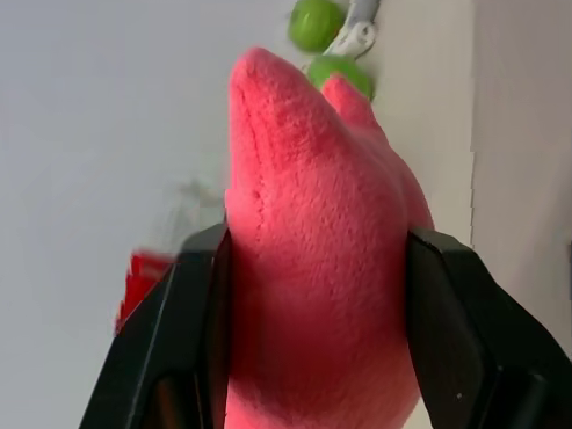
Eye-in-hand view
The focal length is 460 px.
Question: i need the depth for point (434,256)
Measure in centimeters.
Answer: 7.8

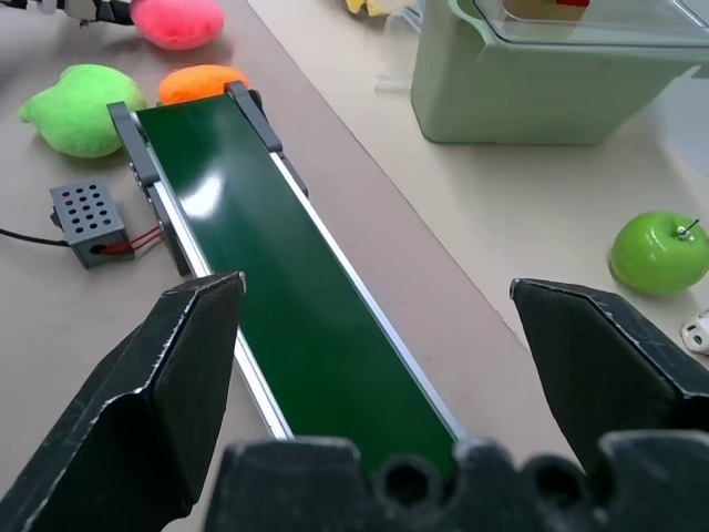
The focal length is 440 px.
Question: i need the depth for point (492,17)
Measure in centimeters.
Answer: 34.3

